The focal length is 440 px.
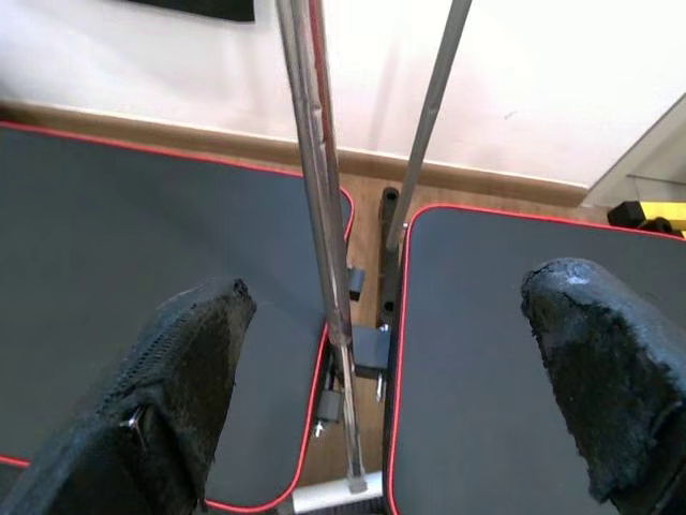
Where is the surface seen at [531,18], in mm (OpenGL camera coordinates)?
(274, 341, -636)

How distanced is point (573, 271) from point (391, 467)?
0.242 meters

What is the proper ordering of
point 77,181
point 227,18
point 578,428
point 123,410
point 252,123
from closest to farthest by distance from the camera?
point 123,410 → point 578,428 → point 77,181 → point 227,18 → point 252,123

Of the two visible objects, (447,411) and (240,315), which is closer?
(240,315)

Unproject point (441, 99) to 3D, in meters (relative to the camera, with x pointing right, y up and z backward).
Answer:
(0.121, 0.191, -0.543)

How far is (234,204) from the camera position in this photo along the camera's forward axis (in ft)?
1.201

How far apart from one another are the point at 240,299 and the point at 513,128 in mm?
879

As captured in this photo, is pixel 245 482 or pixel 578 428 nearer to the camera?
pixel 578 428

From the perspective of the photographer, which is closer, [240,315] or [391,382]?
[240,315]

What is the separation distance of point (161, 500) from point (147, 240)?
0.313 m

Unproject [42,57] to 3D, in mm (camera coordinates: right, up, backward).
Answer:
(-575, 370, -828)

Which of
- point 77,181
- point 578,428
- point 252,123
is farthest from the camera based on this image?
point 252,123

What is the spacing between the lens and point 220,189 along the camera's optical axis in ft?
1.217

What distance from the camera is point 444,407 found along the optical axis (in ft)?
0.986

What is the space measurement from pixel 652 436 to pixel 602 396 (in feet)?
0.033

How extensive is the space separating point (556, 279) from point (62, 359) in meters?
0.336

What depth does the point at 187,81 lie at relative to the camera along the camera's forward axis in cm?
83.3

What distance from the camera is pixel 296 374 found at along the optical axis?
0.315m

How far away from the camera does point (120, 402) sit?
0.201 ft

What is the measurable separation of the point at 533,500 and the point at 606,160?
0.852 metres

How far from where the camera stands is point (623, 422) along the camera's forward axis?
6.9cm

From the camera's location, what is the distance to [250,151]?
99.4 centimetres

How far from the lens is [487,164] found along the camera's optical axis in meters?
0.976
